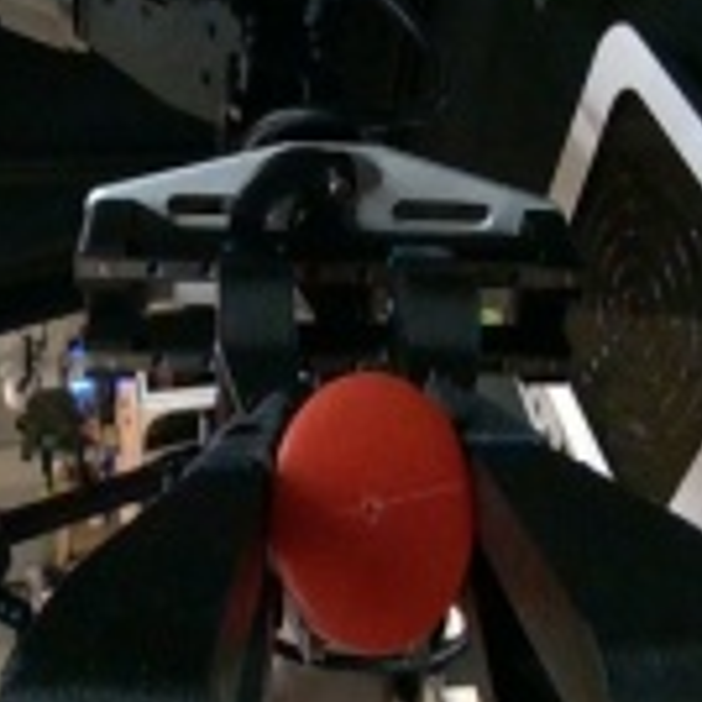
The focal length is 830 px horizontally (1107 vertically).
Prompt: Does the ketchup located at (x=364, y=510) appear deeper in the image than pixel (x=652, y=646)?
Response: Yep.

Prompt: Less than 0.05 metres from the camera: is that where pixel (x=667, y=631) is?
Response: Nope.

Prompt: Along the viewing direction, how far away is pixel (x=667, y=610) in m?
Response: 0.080 metres.

